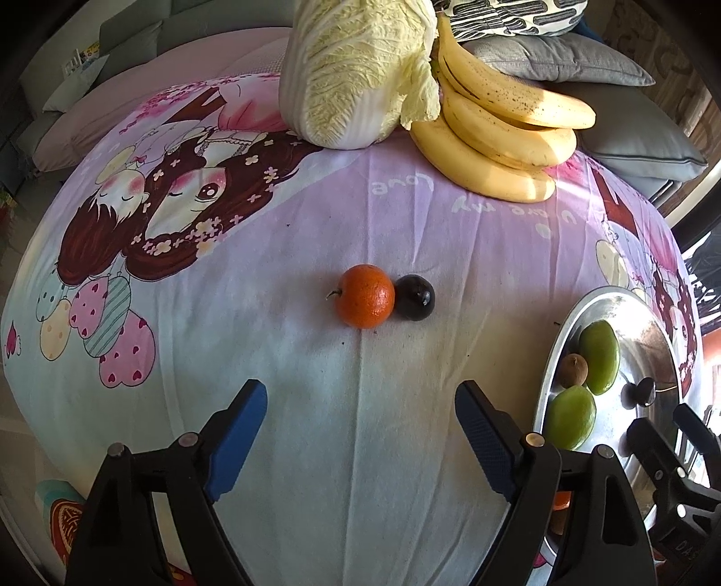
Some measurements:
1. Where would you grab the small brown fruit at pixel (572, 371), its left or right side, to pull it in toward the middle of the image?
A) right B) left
B)
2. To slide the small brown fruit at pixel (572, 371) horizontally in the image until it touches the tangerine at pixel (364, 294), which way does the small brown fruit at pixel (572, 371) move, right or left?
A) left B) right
A)
